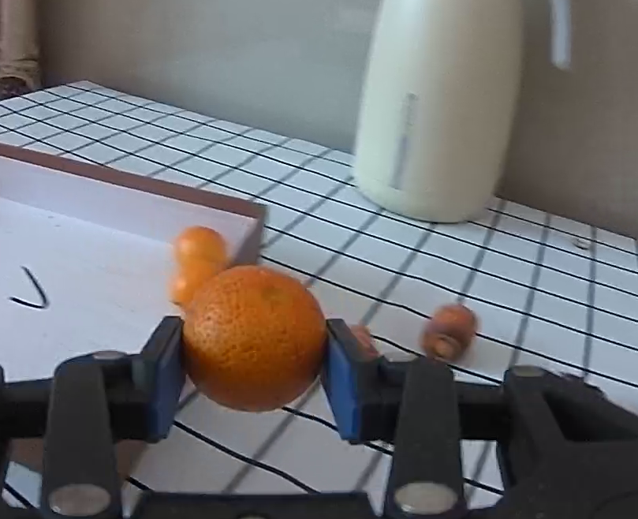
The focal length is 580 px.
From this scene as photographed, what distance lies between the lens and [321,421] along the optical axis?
0.283 meters

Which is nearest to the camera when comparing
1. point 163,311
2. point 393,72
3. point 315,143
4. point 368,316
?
point 163,311

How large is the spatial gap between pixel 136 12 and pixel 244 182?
34.1 cm

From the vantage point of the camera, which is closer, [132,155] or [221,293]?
[221,293]

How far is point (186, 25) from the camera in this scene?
0.662 meters

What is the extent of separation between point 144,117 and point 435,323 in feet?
1.462

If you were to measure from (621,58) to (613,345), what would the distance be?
0.279 metres

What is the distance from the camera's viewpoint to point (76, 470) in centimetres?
6.3

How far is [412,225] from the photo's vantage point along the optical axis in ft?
1.590

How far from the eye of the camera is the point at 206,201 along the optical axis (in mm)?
381

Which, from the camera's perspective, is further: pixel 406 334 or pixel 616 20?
pixel 616 20

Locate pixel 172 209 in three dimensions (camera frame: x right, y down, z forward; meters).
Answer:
(-0.098, -0.033, 0.387)

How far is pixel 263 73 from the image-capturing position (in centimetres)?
64.3

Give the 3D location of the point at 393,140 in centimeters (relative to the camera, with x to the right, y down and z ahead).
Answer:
(6.1, -9.5, 46.7)

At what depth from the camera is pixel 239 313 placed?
128mm

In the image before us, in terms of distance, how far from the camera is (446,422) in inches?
3.11

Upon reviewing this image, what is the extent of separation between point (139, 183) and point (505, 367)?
0.267m

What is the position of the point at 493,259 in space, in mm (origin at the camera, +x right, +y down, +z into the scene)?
(137, 2, 450)

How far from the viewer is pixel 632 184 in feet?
1.695

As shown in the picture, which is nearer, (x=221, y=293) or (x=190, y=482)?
(x=221, y=293)

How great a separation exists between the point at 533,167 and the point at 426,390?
1.706 feet

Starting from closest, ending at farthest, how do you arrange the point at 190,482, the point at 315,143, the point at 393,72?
1. the point at 190,482
2. the point at 393,72
3. the point at 315,143

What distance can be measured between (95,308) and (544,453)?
0.301 m
